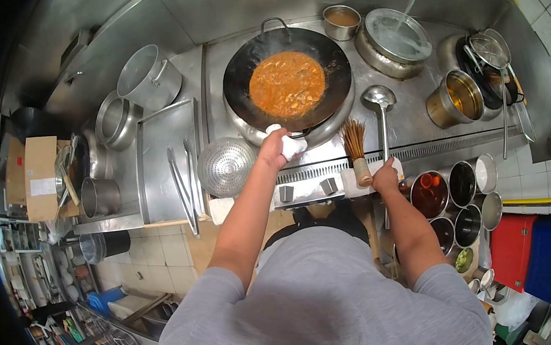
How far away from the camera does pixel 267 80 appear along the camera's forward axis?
73.0 cm

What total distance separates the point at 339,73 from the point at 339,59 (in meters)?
0.06

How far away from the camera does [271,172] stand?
52.3cm

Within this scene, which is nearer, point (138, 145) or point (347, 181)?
point (347, 181)

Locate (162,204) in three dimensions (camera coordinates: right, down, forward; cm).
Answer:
(-52.7, 15.0, 84.1)

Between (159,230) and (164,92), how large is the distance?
4.589 ft

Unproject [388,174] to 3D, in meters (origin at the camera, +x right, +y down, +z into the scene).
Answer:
(0.382, 0.007, 0.618)

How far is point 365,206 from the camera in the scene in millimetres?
1479

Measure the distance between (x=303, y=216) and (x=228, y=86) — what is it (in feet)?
3.45

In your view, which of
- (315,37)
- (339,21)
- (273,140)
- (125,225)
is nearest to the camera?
(273,140)

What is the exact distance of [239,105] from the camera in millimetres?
681

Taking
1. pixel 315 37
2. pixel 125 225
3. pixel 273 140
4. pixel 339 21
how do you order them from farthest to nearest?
pixel 125 225 → pixel 339 21 → pixel 315 37 → pixel 273 140

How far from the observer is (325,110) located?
67.8 centimetres

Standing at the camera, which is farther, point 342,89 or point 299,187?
point 299,187

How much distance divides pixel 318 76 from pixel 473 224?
0.92m

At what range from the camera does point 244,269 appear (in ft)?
1.23

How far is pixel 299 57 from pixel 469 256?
1147 millimetres

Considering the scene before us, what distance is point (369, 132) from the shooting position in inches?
31.45

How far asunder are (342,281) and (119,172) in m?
1.29

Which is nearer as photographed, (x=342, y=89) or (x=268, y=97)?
(x=342, y=89)

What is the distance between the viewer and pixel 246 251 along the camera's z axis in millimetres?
402

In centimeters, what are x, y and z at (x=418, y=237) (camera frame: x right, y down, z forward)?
(31.0, 14.6, 35.3)

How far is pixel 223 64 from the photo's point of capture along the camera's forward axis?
0.94 m
